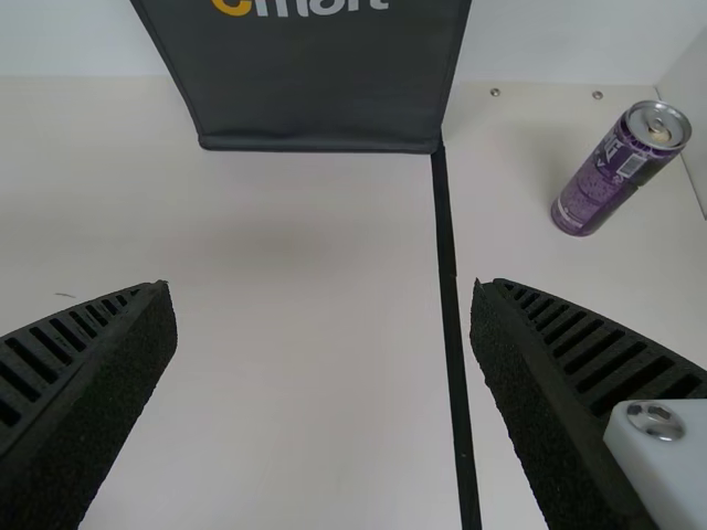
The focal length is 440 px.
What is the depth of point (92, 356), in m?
0.082
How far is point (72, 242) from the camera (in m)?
0.484
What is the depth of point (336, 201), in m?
0.510
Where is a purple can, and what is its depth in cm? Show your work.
Position in the image: (614, 173)
Edges: (553, 221), (678, 110)
Span in pixels = sqrt((678 - 553)^2 + (221 - 110)^2) = 167 px
Real span ≈ 15.6 cm
Depth = focal length * real span / span in pixels = 440 * 15.6 / 167 = 41.1 cm
